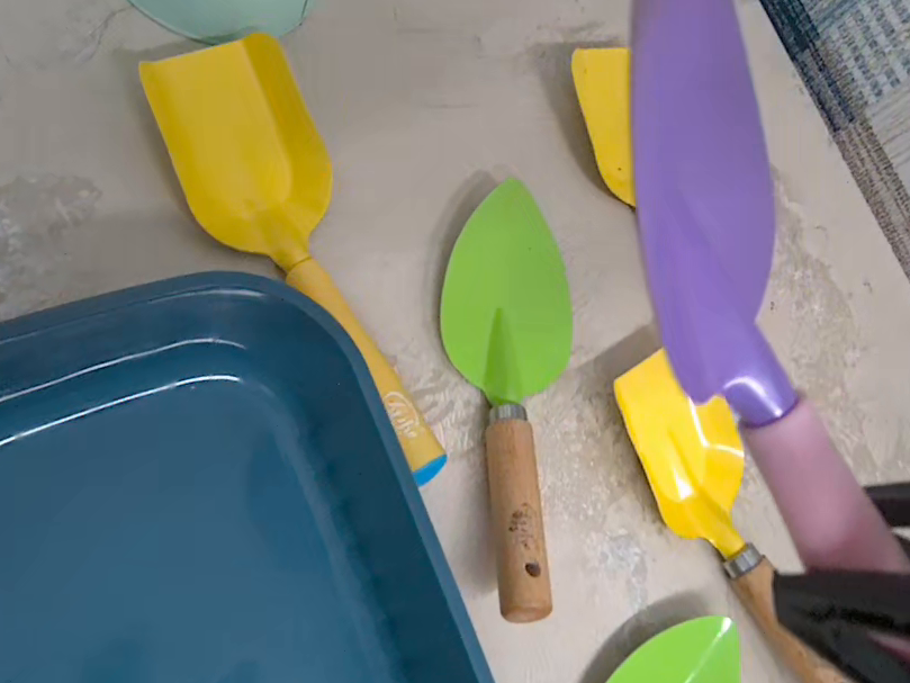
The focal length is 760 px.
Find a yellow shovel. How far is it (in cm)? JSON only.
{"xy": [687, 441], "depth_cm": 37.9}
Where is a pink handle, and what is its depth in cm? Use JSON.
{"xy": [837, 526], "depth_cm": 16.0}
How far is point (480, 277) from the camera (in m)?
0.373
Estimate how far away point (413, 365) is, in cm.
34.9
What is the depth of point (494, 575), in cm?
33.5
